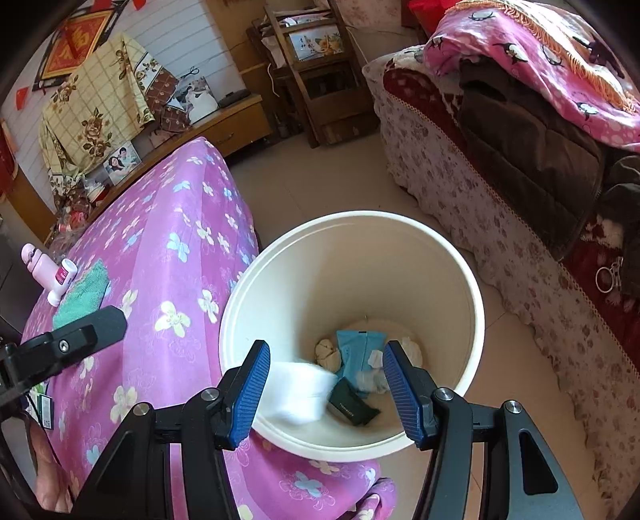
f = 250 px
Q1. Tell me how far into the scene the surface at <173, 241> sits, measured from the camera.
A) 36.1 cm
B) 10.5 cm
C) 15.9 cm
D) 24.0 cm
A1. D

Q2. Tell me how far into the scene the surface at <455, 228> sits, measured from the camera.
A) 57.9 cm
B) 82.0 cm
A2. A

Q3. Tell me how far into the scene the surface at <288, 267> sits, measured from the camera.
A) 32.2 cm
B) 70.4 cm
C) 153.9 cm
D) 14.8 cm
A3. A

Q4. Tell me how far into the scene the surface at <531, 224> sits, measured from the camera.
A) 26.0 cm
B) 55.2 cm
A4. A

